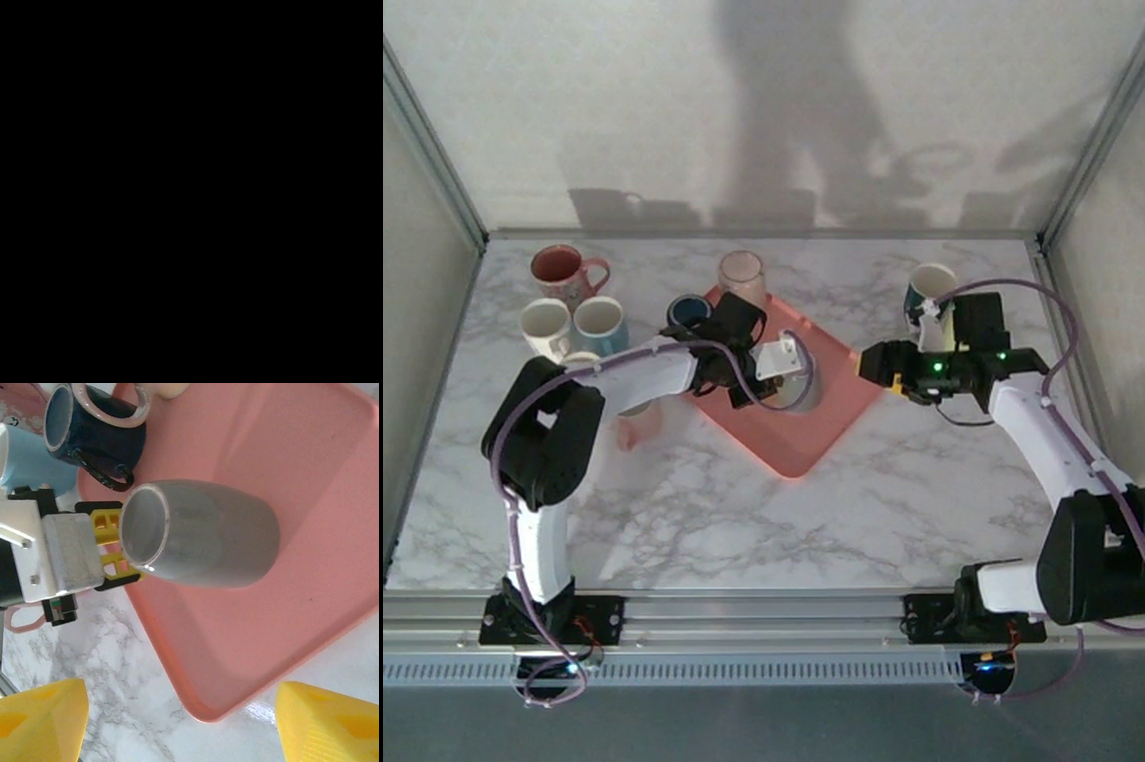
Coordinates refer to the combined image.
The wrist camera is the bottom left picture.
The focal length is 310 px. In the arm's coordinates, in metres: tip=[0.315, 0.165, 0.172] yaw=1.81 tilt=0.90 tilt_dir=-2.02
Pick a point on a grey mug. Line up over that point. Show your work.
Grey mug: pixel (204, 534)
Where the gripper would land: (347, 645)
Error right in the picture ≈ -0.056 m
Error up in the picture ≈ 0.069 m
Picture right, in the arm's axes = (cos(yaw), sin(yaw)) = (cos(1.81), sin(1.81)) = (-0.237, 0.972)
Picture up, in the arm's axes = (-sin(yaw), cos(yaw)) = (-0.972, -0.237)
Move = error right * picture right + error up * picture up = -0.056 * (-0.237, 0.972) + 0.069 * (-0.972, -0.237) = (-0.054, -0.071) m
New position = tip + move = (0.315, 0.165) + (-0.054, -0.071) = (0.261, 0.094) m
Distance to move = sqrt((-0.054)^2 + (-0.071)^2) = 0.089 m
Lined up before moving (within 0.02 m)? 0.089 >= 0.02, so no
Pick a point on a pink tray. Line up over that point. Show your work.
Pink tray: pixel (322, 541)
Where the gripper would land: (347, 645)
Error right in the picture ≈ -0.013 m
Error up in the picture ≈ 0.071 m
Picture right, in the arm's axes = (cos(yaw), sin(yaw)) = (cos(1.81), sin(1.81)) = (-0.237, 0.972)
Picture up, in the arm's axes = (-sin(yaw), cos(yaw)) = (-0.972, -0.237)
Move = error right * picture right + error up * picture up = -0.013 * (-0.237, 0.972) + 0.071 * (-0.972, -0.237) = (-0.066, -0.029) m
New position = tip + move = (0.315, 0.165) + (-0.066, -0.029) = (0.249, 0.136) m
Distance to move = sqrt((-0.066)^2 + (-0.029)^2) = 0.072 m
Lined up before moving (within 0.02 m)? 0.072 >= 0.02, so no
